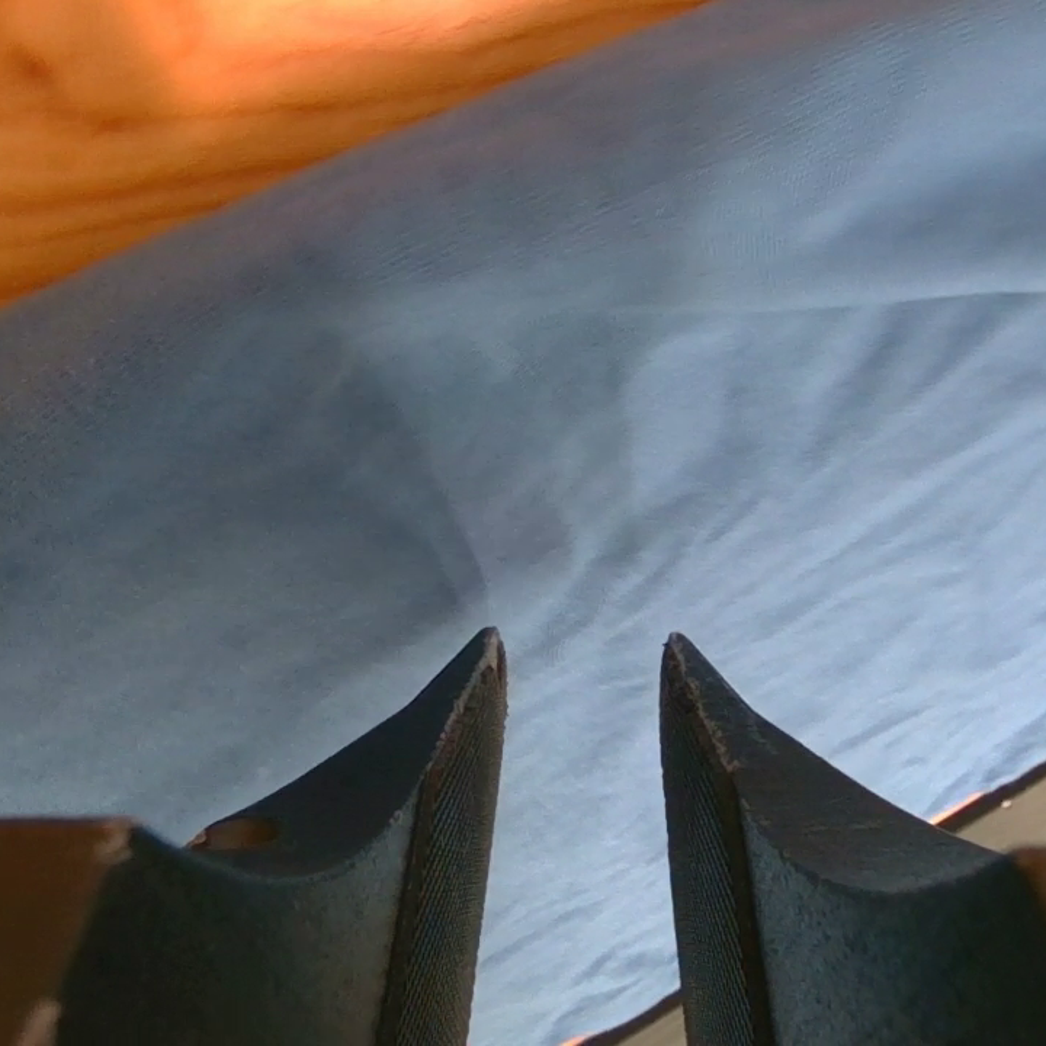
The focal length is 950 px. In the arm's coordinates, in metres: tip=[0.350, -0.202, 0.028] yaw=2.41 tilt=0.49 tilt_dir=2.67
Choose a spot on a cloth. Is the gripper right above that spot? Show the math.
Cloth: pixel (892, 343)
Where the gripper would land: (533, 579)
Error right in the image ≈ 0.072 m
Error up in the image ≈ 0.027 m
Image right, in the arm's axes = (cos(yaw), sin(yaw)) = (cos(2.41), sin(2.41)) = (-0.744, 0.668)
Image up, in the arm's axes = (-sin(yaw), cos(yaw)) = (-0.668, -0.744)
Move = error right × image right + error up × image up = 0.072 × (-0.744, 0.668) + 0.027 × (-0.668, -0.744) = (-0.072, 0.028) m
Target = tip + move = (0.350, -0.202) + (-0.072, 0.028) = (0.278, -0.174) m
Length of the move = √((-0.072)² + 0.028²) = 0.077 m
Lined up (within 0.02 m)? 0.077 ≥ 0.02, so no
